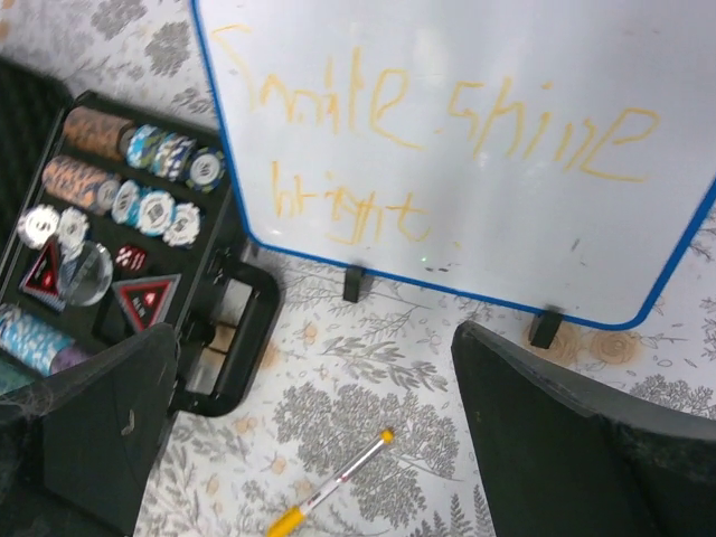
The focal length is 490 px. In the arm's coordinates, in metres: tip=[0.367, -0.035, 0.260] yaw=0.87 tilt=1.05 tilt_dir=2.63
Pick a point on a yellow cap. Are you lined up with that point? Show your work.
Yellow cap: pixel (293, 514)
Going straight down, the gripper lands at: (421, 340)
Error right in the image: about -0.111 m
Error up in the image: about -0.145 m
Image right, in the arm's axes = (cos(yaw), sin(yaw)) = (cos(0.87), sin(0.87)) = (0.645, 0.764)
Image up, in the arm's axes = (-sin(yaw), cos(yaw)) = (-0.764, 0.645)
Move = error right * image right + error up * image up = -0.111 * (0.645, 0.764) + (-0.145) * (-0.764, 0.645) = (0.039, -0.178) m
Goal = tip + move = (0.367, -0.035) + (0.039, -0.178) = (0.406, -0.213) m
Length of the move = sqrt(0.039^2 + (-0.178)^2) = 0.182 m
Lined up (within 0.02 m)? 0.182 >= 0.02, so no
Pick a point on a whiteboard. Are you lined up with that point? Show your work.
Whiteboard: pixel (484, 148)
Going straight down, the gripper lands at: (421, 340)
Error right in the image: about 0.055 m
Error up in the image: about 0.107 m
Image right, in the arm's axes = (cos(yaw), sin(yaw)) = (cos(0.87), sin(0.87)) = (0.645, 0.764)
Image up, in the arm's axes = (-sin(yaw), cos(yaw)) = (-0.764, 0.645)
Move = error right * image right + error up * image up = 0.055 * (0.645, 0.764) + 0.107 * (-0.764, 0.645) = (-0.046, 0.111) m
Goal = tip + move = (0.367, -0.035) + (-0.046, 0.111) = (0.321, 0.076) m
Length of the move = sqrt((-0.046)^2 + 0.111^2) = 0.120 m
Lined up (within 0.02 m)? 0.120 >= 0.02, so no
